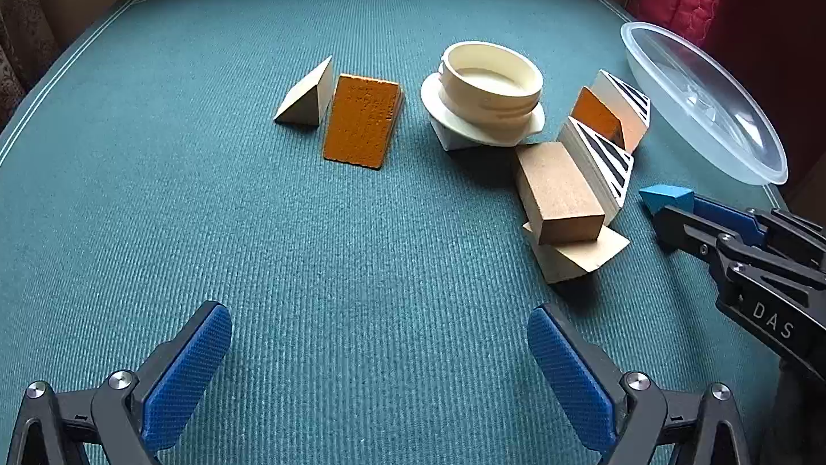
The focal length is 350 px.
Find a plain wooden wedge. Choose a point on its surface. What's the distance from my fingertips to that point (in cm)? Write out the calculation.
Where the fingertips would meet: at (377, 292), depth ≈ 13.1 cm
Plain wooden wedge: at (304, 95), depth ≈ 17.0 cm
Forward = object depth - fingertip depth = 17.0 - 13.1 = 3.9 cm
Right of the fingertips ≈ -3.7 cm
Down from the fingertips ≈ -8.9 cm
Straight-line distance = sqrt(forward^2 + right^2 + down^2) = sqrt(3.9^2 + (-3.7)^2 + (-8.9)^2) = 10.4 cm
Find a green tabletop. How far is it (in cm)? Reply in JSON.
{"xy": [205, 214], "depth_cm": 14.8}
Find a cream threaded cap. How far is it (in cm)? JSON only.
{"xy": [491, 92], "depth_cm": 14.1}
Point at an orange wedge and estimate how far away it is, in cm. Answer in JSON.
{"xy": [361, 123], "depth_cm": 16.5}
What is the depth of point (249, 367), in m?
0.110
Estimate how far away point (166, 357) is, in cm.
7.5
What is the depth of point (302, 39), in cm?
24.6
